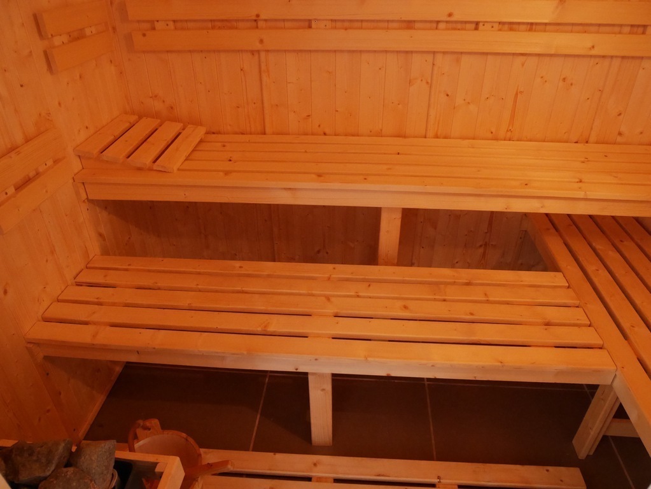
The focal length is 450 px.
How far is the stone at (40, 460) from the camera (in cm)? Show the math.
Edge pixels: (0, 459), (70, 456)
True span ≈ 11.5 cm
Apparent span = √((70 − 0)² + (459 − 456)²) = 70 px
Depth = focal length × true span ÷ apparent span = 450 × 11.5 ÷ 70 = 73.9 cm
